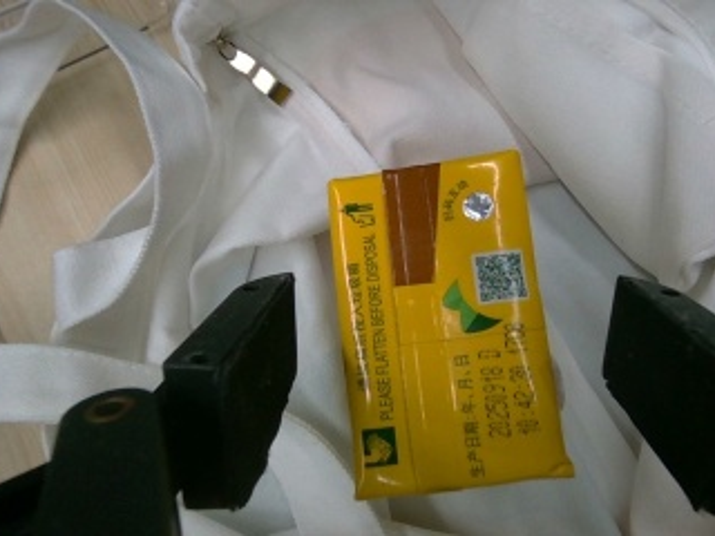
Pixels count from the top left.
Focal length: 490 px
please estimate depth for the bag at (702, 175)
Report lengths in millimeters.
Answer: 157 millimeters
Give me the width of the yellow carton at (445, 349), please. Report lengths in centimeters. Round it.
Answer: 4 centimeters
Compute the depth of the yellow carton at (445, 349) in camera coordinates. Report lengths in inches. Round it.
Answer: 4 inches
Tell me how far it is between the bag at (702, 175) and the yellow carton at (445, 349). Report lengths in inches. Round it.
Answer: 5 inches
